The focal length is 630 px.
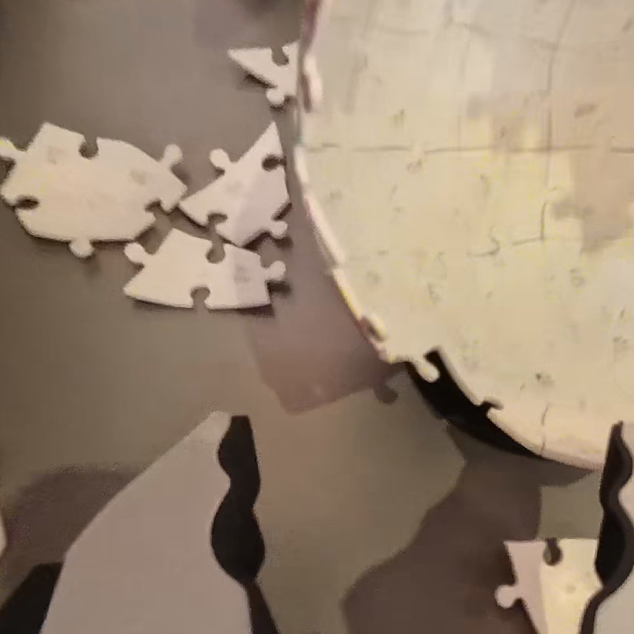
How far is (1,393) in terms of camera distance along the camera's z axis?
18.9 centimetres

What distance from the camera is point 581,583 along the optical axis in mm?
147

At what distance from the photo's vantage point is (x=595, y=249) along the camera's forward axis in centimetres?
15.9

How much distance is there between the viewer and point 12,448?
18.0cm

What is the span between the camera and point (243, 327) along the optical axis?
194mm

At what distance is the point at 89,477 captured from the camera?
17.5 centimetres

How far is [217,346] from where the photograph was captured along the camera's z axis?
0.629 feet

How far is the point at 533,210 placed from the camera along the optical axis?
0.530 feet

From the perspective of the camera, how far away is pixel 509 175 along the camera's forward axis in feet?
0.523
